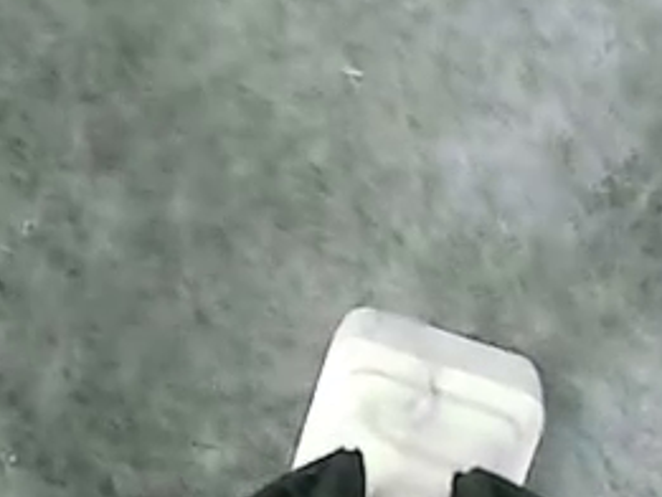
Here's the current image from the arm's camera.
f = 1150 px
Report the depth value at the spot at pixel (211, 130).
~6.5 inches
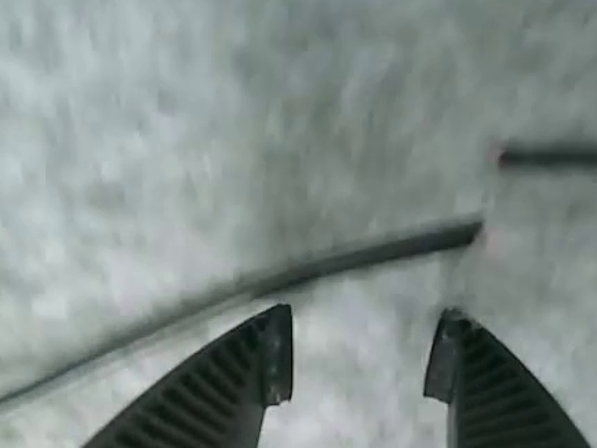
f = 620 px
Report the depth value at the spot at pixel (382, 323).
~5.3 inches
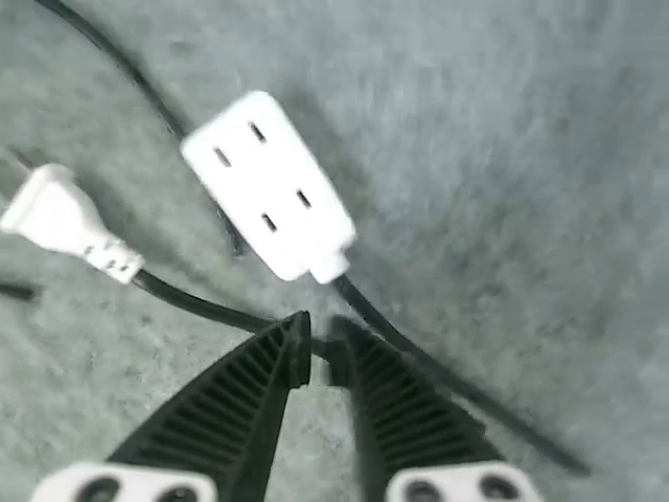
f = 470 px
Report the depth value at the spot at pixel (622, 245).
~6.5 inches
